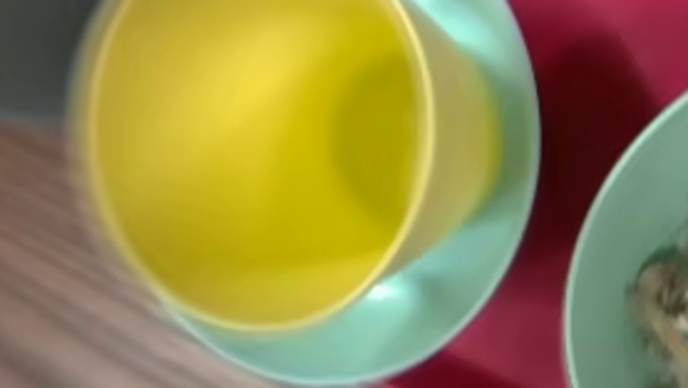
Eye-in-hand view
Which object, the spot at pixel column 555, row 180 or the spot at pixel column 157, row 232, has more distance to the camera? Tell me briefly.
I'd go with the spot at pixel column 555, row 180.
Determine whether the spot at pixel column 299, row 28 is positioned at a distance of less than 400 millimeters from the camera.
yep
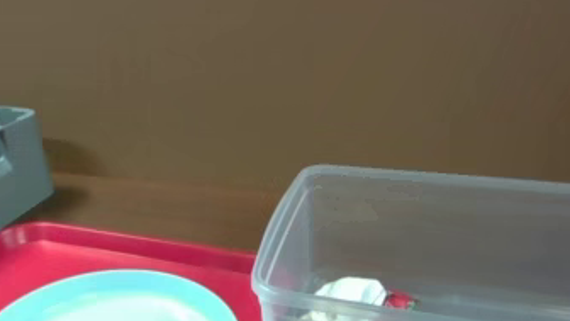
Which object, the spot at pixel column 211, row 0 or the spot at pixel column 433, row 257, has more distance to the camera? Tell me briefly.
I'd go with the spot at pixel column 211, row 0.
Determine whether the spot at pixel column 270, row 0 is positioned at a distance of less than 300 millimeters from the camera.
nope
